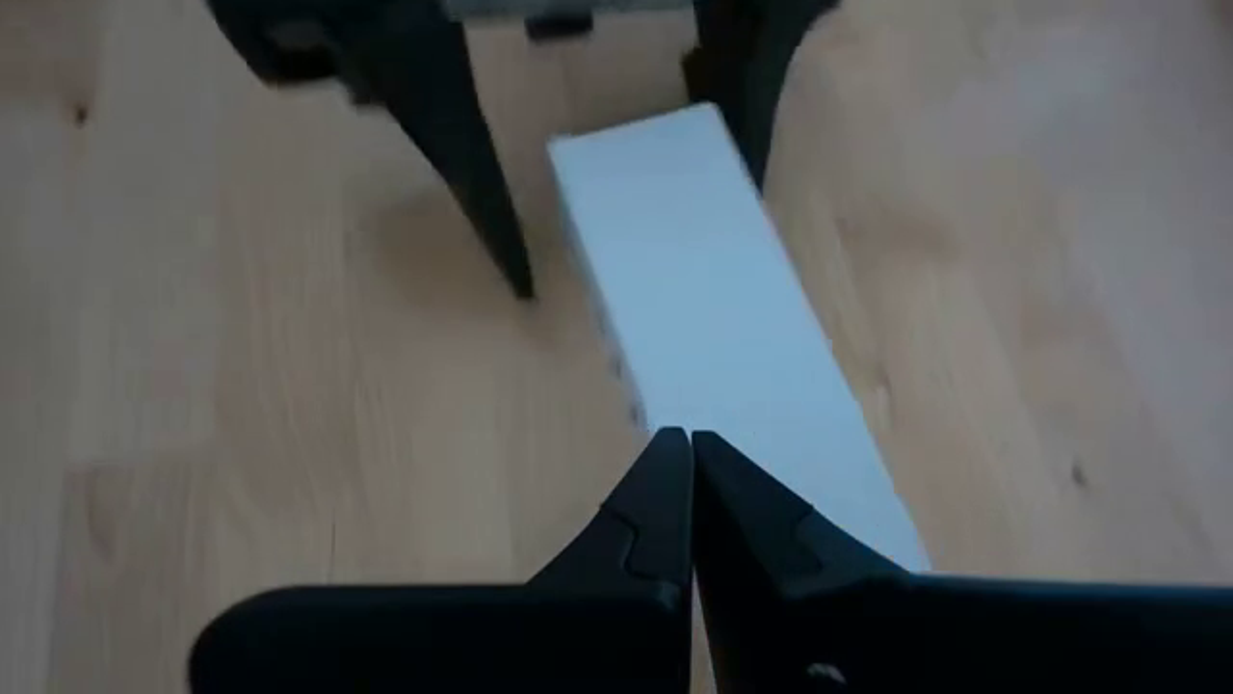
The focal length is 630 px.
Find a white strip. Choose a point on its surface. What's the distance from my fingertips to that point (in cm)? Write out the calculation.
Where the fingertips would meet: at (680, 455), depth ≈ 10.9 cm
White strip: at (717, 336), depth ≈ 16.8 cm
Ahead = object depth − fingertip depth = 16.8 − 10.9 = 5.9 cm
Right of the fingertips ≈ 1.6 cm
Down from the fingertips ≈ -2.2 cm
Total distance = √(ahead² + right² + down²) = √(5.9² + 1.6² + (-2.2)²) = 6.5 cm
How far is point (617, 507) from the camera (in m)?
0.075
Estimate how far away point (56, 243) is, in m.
0.214
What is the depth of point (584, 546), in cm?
6.6
